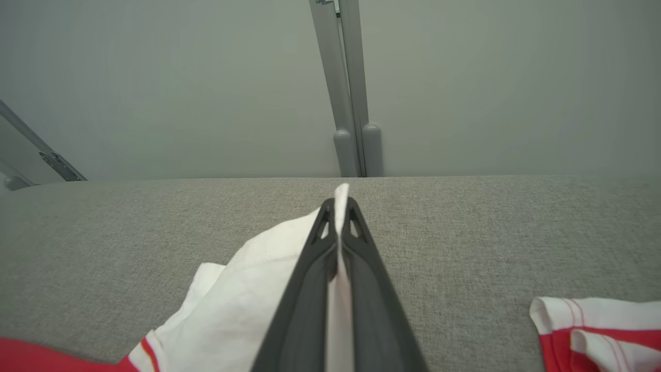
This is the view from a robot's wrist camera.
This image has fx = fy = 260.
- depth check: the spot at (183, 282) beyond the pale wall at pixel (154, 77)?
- nope
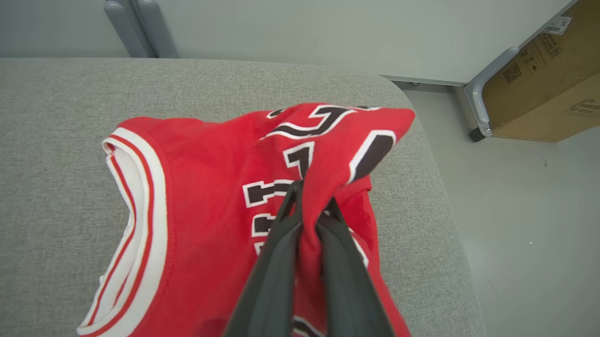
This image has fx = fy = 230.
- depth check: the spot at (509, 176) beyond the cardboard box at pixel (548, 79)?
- yep
